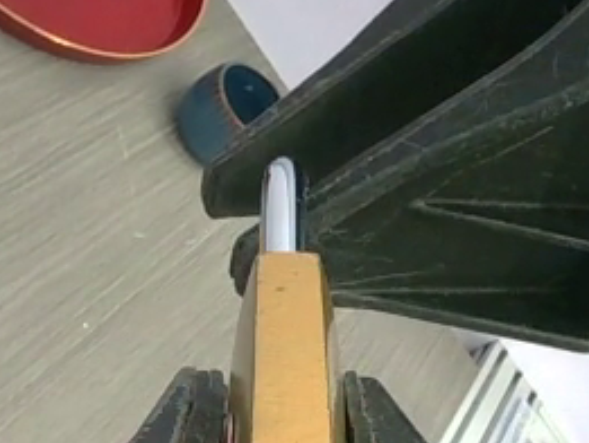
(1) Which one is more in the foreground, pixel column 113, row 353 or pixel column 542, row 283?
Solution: I'd say pixel column 542, row 283.
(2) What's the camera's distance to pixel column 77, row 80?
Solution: That's 70.6 centimeters.
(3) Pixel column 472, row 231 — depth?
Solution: Roughly 18.0 centimeters.
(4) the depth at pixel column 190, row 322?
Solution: Around 68.1 centimeters.
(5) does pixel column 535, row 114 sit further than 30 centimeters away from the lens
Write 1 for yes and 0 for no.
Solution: 0
